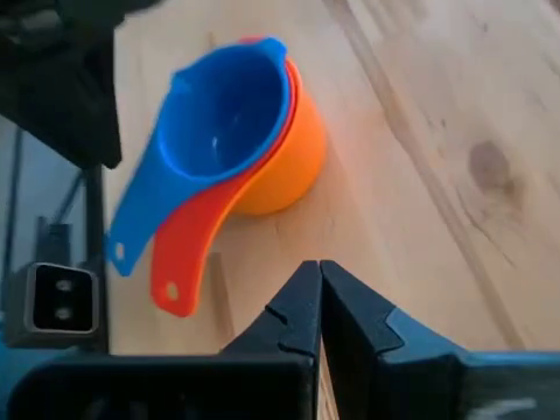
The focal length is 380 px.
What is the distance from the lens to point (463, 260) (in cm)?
17.5

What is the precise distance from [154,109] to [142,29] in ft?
0.34

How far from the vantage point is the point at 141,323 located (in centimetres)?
24.6

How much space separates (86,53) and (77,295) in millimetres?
148

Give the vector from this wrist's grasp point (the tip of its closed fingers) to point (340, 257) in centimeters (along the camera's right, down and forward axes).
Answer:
(1.9, 0.6, 9.3)

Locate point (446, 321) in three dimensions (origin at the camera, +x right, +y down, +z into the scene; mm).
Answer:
(75, 50, 170)

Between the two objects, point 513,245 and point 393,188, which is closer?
point 513,245

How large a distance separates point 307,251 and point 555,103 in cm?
14.3

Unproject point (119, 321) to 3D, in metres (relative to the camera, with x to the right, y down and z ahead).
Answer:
(-0.107, 0.074, 0.255)

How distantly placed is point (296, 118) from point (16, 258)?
1.98 m

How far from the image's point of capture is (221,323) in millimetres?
221

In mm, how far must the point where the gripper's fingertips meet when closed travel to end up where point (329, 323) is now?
23

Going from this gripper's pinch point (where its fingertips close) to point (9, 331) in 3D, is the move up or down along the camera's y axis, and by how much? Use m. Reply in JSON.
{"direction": "down", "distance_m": 0.050}

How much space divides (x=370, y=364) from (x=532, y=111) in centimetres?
17.9

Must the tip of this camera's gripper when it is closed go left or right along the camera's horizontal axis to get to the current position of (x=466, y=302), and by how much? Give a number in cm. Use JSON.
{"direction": "right", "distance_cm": 7.1}

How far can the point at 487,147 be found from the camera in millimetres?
187

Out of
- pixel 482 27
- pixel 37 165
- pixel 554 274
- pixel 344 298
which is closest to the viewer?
pixel 344 298

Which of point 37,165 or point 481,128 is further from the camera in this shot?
point 37,165

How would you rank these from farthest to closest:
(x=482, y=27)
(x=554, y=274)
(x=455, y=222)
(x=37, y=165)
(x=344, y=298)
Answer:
(x=37, y=165) > (x=482, y=27) > (x=455, y=222) > (x=554, y=274) > (x=344, y=298)

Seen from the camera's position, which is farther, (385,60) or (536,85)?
(385,60)

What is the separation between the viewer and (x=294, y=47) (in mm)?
267

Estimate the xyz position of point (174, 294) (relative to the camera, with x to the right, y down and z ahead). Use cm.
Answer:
(-5.2, 4.2, 18.8)

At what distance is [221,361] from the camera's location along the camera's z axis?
0.116ft

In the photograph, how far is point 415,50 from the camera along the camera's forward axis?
22.3cm

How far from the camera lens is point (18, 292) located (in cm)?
22.5

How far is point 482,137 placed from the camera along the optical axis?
18.9 cm

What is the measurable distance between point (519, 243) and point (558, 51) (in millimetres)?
102
